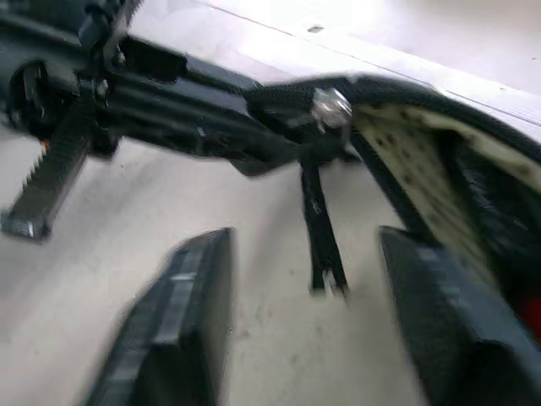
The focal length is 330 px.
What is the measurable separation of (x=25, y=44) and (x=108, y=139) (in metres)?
0.038

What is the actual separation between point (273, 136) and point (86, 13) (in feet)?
0.218

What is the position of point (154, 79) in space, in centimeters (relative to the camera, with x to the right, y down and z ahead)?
(-3.7, -4.2, 11.2)

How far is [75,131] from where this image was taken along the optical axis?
111 mm

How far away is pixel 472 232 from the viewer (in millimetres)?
109

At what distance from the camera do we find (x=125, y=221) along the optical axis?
22.7 centimetres

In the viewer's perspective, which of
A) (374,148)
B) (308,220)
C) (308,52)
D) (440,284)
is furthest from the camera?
(308,52)

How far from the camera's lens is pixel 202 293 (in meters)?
0.063

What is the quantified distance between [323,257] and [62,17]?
0.123 metres

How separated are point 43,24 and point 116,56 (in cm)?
2.1

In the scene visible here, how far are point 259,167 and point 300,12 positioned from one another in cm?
23.2

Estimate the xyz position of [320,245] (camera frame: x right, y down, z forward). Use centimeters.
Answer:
(2.4, 1.7, 14.1)

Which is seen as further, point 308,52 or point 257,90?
point 308,52

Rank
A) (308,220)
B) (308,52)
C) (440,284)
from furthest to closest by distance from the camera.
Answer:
(308,52) → (308,220) → (440,284)

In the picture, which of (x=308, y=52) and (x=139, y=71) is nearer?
(x=139, y=71)

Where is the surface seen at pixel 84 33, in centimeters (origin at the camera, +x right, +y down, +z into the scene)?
(-5.2, -4.9, 9.5)

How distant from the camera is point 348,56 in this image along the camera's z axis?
0.267m

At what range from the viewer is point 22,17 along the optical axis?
0.092 m

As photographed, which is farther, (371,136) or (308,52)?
(308,52)

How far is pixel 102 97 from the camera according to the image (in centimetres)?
11.0

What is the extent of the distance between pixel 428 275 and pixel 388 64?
0.762 feet

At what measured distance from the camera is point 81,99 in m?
0.110

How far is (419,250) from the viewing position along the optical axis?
0.077 metres
